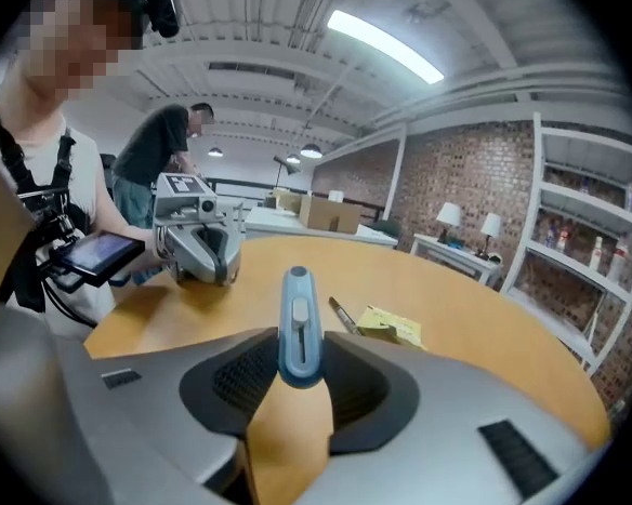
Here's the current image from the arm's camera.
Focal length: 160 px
1. Is the camera more than 3 feet away from pixel (434, 134)?
A) No
B) Yes
B
2. the depth at pixel (397, 260)?
A) 1.8 feet
B) 2.8 feet
C) 0.8 feet
D) 1.2 feet
A
3. Is distance camera to pixel (270, 230) smaller than 0.9 feet?
A) Yes
B) No
B
4. closer one? pixel (429, 206) / pixel (180, 247)
A) pixel (429, 206)
B) pixel (180, 247)
B
5. In this picture, how far from the camera is pixel (298, 144)?
A) 24.3 feet
B) 15.0 feet
B
6. How long would a straight line from pixel (270, 230) to pixel (180, 247) be?
A) 1.7 feet
B) 5.5 feet
C) 3.0 feet
D) 9.9 feet
A
